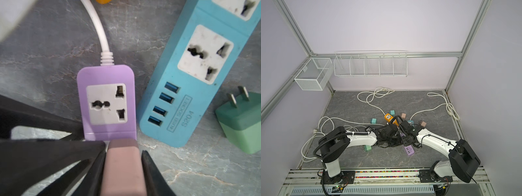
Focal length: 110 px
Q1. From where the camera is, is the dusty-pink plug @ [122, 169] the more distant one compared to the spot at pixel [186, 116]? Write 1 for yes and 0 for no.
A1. 0

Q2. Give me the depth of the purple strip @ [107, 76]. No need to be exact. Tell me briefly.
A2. Depth: 90mm.

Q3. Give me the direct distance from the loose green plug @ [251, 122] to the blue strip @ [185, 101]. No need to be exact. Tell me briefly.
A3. Close to 68mm.

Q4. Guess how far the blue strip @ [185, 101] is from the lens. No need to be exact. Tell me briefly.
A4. 99mm.

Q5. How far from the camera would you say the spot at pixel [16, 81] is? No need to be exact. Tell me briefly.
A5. It's 115mm away.

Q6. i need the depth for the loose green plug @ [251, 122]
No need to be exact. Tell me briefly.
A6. Somewhere near 111mm.

